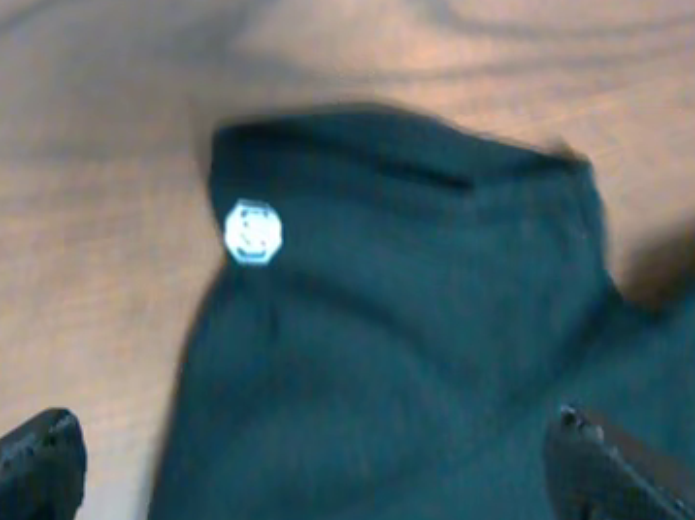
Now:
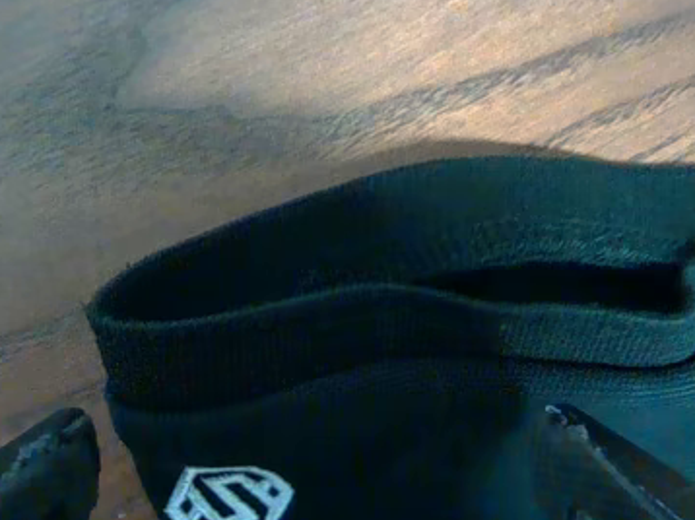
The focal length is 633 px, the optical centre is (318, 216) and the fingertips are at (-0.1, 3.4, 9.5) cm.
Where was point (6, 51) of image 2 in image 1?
[170, 11]
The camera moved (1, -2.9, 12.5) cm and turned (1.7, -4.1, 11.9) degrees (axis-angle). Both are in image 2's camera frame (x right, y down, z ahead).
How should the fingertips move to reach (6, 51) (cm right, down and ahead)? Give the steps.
In image 1: (170, 11)
Lens distortion: small
With the camera's turn undone = (170, 11) rotated by (-1.7, 4.1, -11.9) degrees = (182, 64)
Shift in x = 182 - 6 = 176 px
Pixels from centre = 182 - 318 = -136 px
Depth = (focal length * move right - pixels from centre * move ahead) / shift = (633 * 1 - (-136) * 12.5) / 176 = (633 - (-1700)) / 176 = 2333 / 176 = 13.3 cm
Right of the camera = (x - centre x) * depth / focal length = (6 - 318) * 13.3 / 633 = -6.6 cm
Down from the camera = (y - centre y) * depth / focal length = (51 - 216) * 13.3 / 633 = -3.5 cm
Offset = (right, down, depth) - fingertips = (-6.6, -3.5, 13.3) - (-0.1, 3.4, 9.5) = (-6.5, -6.9, 3.8) cm
Between the fingers? no
